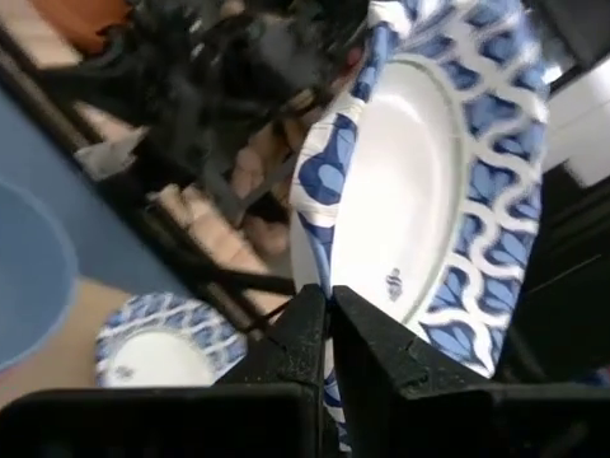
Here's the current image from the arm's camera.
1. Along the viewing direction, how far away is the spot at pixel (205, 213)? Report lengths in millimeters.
The depth is 689 mm.
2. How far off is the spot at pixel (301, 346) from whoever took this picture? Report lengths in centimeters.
Maybe 7.1 cm.
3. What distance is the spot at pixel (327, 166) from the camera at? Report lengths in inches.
It's 4.3 in away.
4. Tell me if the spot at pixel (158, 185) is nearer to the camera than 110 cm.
yes
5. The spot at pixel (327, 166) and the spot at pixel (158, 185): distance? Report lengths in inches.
About 19.2 in.
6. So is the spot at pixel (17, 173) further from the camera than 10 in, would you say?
yes
